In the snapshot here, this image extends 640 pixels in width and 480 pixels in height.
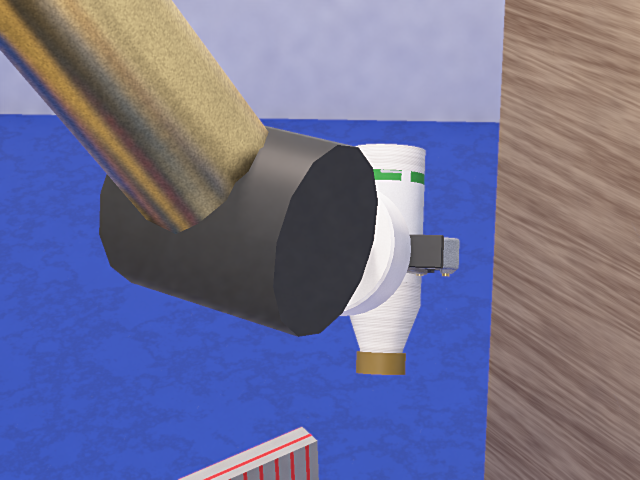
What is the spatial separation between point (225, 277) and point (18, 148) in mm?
3406

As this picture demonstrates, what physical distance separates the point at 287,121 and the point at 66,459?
167.4 cm

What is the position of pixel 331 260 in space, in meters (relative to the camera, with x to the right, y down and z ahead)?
(0.004, 0.008, 0.472)

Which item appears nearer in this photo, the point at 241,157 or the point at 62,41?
the point at 62,41

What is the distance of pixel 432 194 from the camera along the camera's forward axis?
3.385 m

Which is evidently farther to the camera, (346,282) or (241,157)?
(346,282)

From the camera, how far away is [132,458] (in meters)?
2.428

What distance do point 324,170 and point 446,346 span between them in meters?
2.317

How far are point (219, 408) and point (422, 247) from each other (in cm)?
196.1

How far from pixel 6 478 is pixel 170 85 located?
2103mm

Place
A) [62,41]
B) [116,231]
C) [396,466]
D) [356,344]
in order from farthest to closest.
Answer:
[356,344] > [396,466] > [116,231] > [62,41]

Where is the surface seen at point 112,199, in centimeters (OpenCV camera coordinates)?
(-7.8, -1.5, 47.0)

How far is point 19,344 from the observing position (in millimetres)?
2794

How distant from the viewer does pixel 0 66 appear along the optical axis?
3.891 meters

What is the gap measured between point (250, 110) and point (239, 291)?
0.067 m

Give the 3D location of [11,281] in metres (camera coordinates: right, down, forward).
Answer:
(-0.754, 0.101, 3.041)

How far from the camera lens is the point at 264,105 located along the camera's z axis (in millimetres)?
3856

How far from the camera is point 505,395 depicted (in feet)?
6.376

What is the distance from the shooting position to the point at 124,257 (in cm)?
47.9

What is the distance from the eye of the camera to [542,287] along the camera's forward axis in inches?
70.27

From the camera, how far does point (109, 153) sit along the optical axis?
433 mm

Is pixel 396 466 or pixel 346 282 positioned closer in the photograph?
pixel 346 282

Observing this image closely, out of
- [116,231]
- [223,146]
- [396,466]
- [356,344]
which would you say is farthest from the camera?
[356,344]
